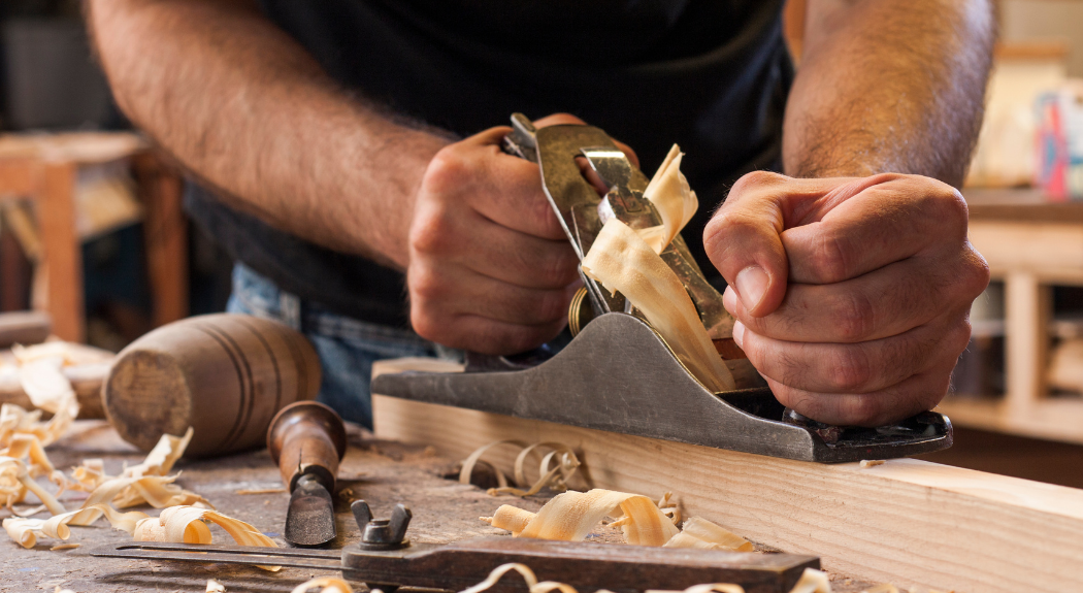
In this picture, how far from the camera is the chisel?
The depth is 0.583 m.
